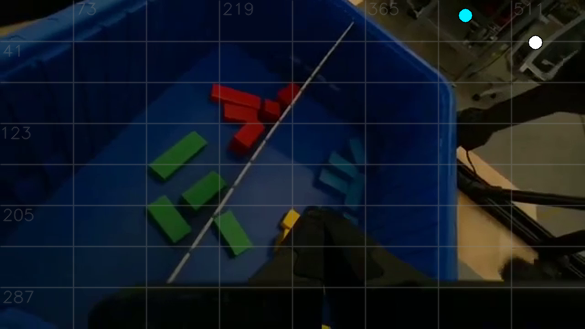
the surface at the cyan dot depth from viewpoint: 306.6 cm
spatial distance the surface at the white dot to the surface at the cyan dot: 72.0 cm
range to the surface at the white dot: 267.0 cm
